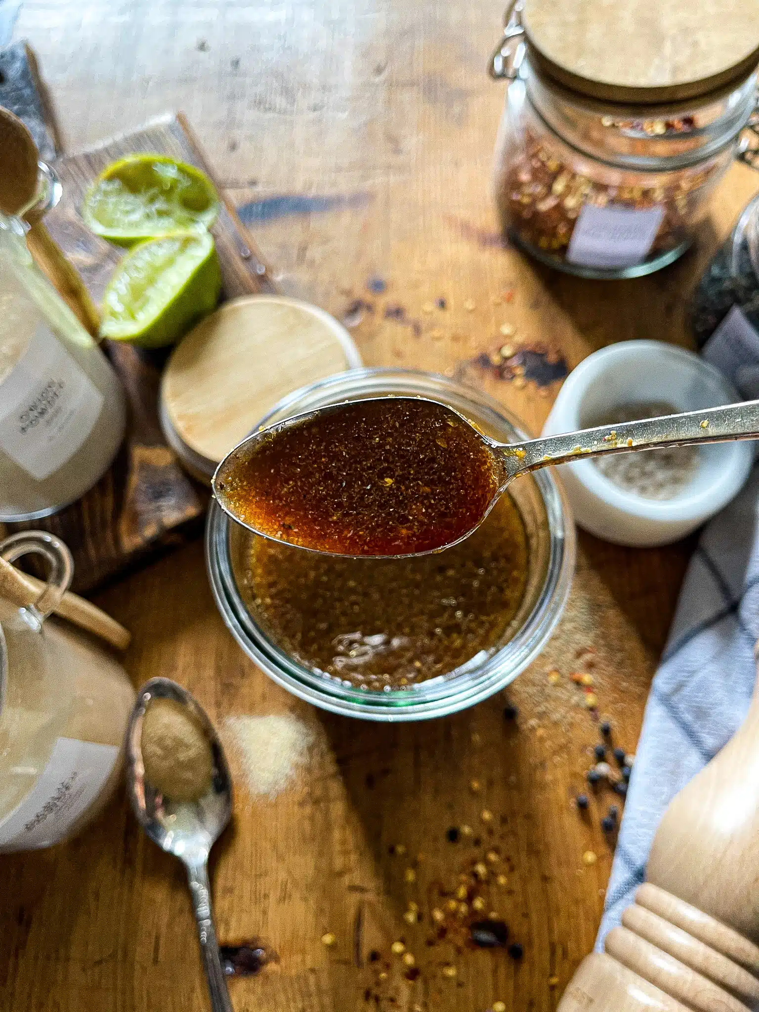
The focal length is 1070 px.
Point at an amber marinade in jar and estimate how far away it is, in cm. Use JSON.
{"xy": [392, 605], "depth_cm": 32.8}
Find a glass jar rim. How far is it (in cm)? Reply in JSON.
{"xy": [442, 686], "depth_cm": 31.3}
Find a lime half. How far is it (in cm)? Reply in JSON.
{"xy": [149, 199], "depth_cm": 36.4}
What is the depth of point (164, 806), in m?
0.330
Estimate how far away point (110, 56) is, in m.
0.426
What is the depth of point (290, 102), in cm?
41.7
